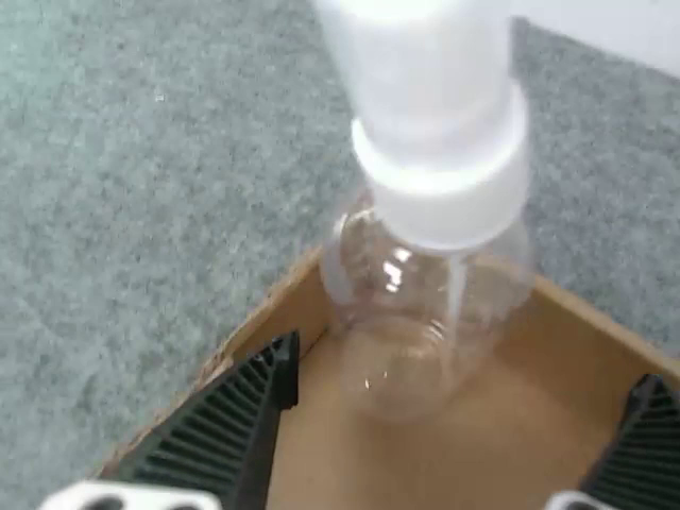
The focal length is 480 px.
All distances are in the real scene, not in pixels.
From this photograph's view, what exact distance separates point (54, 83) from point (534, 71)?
0.792 feet

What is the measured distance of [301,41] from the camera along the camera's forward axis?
0.253 metres

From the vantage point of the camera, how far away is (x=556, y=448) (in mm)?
157

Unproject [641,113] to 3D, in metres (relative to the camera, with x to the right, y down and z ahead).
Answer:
(0.139, -0.069, 0.230)

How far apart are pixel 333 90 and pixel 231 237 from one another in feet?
0.306

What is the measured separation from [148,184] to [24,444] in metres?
0.109

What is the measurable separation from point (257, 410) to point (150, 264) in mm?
115

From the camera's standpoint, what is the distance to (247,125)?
22.6 centimetres

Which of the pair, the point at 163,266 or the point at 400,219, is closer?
the point at 400,219

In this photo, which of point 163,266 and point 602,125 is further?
point 602,125

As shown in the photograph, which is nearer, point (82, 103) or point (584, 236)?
point (584, 236)

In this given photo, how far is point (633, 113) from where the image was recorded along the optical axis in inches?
9.07

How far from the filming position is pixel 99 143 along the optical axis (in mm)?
221

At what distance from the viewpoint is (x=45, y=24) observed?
26.2cm

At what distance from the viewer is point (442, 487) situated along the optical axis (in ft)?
0.500

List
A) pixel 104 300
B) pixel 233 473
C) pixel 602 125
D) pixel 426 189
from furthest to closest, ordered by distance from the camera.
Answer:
pixel 602 125 > pixel 104 300 > pixel 233 473 > pixel 426 189

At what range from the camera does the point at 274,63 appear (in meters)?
0.246

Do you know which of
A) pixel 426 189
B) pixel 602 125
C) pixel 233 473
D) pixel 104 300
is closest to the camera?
pixel 426 189

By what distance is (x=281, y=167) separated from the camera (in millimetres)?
214

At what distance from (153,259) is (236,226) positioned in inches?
1.37

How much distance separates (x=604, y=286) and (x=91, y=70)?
259mm

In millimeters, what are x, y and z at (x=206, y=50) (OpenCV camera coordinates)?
(-75, -107, 250)

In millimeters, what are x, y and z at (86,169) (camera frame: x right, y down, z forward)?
(-117, -39, 214)
